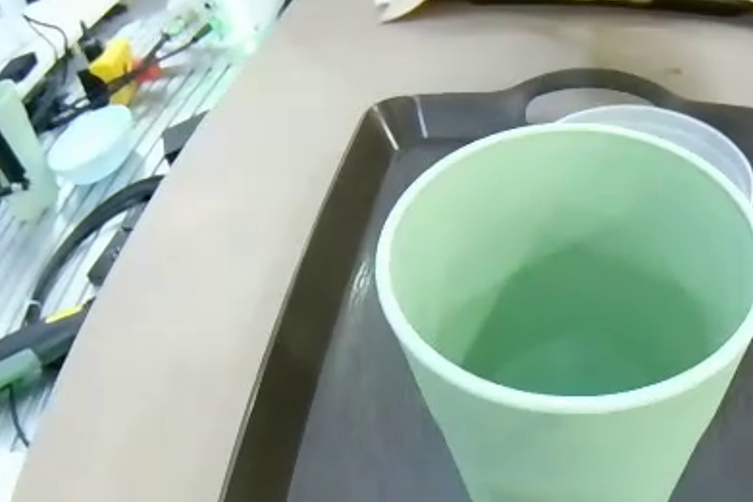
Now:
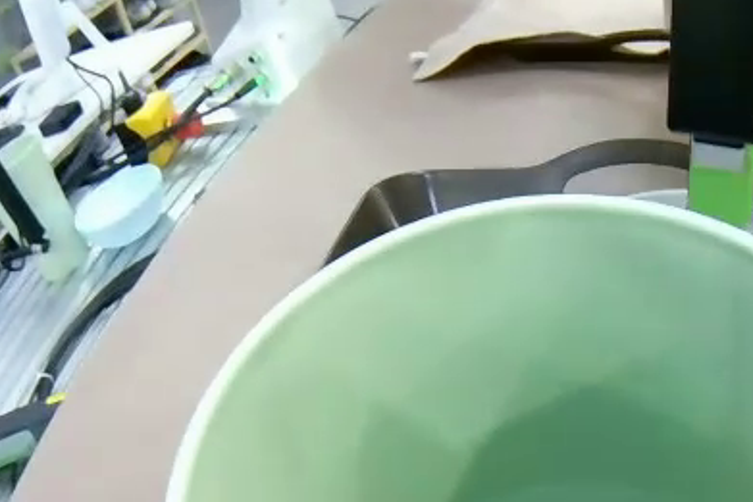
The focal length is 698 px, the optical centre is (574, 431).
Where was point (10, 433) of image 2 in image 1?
[9, 355]
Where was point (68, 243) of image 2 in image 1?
[41, 183]
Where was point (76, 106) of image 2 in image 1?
[31, 57]
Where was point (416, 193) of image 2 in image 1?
[406, 113]
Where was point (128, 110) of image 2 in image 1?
[89, 57]
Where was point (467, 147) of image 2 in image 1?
[436, 76]
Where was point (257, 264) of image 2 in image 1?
[265, 175]
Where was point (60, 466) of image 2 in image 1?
[104, 350]
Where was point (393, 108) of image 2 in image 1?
[366, 45]
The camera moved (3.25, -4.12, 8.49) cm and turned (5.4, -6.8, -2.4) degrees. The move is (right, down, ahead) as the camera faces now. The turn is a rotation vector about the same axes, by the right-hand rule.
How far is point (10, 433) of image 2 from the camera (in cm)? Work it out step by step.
Same point in image 1: (9, 355)
Lens distortion: too large to triangulate
Estimated depth ≈ 43.5 cm
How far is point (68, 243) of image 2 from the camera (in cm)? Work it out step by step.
Same point in image 1: (41, 183)
Lens distortion: too large to triangulate
Estimated depth ≈ 59.7 cm
